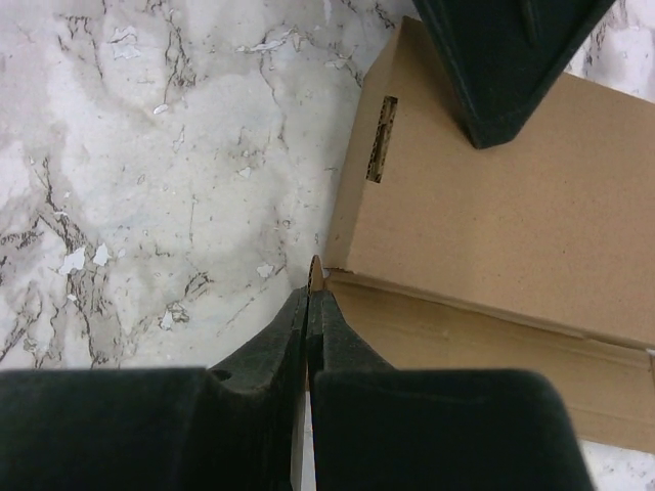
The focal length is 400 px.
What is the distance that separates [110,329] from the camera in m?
0.166

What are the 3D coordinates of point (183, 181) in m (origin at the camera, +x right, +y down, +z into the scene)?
(-0.063, -0.028, 0.173)

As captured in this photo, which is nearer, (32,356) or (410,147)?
(410,147)

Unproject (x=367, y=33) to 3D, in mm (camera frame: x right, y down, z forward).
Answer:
(18, -102, 190)

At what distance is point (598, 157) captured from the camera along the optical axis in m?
0.147

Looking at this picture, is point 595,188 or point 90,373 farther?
point 595,188

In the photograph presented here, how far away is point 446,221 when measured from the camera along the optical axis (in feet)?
0.447

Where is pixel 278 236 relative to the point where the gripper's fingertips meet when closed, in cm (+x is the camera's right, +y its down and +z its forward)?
(-1.6, -2.3, 3.0)

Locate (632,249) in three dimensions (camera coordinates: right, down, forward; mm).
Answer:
(113, 1, 148)

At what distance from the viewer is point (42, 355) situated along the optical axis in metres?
0.161

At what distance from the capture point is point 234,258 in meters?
0.175

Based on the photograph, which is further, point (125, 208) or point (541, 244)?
point (125, 208)

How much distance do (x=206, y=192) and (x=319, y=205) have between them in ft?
0.164

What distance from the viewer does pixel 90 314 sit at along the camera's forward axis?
165mm

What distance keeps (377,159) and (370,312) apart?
65mm

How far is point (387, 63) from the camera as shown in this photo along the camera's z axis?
0.145 m

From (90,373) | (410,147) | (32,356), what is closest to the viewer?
(90,373)

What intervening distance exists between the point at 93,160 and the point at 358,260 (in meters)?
0.121

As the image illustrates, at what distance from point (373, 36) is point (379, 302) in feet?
0.410

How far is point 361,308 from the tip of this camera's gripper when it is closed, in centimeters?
2.7

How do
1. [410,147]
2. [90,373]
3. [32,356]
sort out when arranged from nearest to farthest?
[90,373] < [410,147] < [32,356]

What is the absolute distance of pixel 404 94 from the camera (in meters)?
0.137

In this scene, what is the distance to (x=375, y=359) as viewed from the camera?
8.3 centimetres

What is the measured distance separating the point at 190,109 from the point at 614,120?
170mm

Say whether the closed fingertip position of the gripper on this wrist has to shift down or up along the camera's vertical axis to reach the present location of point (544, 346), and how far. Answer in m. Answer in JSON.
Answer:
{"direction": "down", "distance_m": 0.025}

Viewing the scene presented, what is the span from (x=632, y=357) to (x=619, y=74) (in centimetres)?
14.7

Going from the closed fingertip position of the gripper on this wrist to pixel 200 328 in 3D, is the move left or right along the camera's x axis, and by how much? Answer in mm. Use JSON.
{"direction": "left", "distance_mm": 49}
